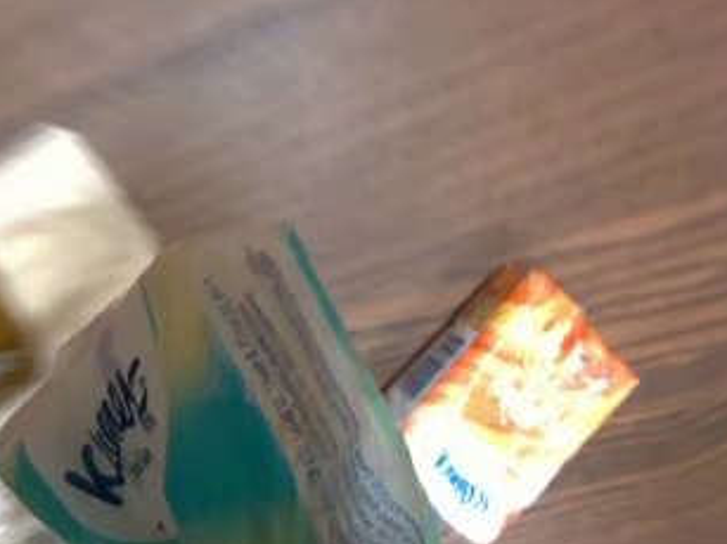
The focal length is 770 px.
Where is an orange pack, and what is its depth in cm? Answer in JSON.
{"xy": [517, 379], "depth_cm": 24.2}
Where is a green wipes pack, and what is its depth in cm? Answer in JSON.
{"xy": [200, 450], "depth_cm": 8.3}
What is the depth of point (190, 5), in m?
0.24
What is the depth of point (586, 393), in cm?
24.7
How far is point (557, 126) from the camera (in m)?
0.26
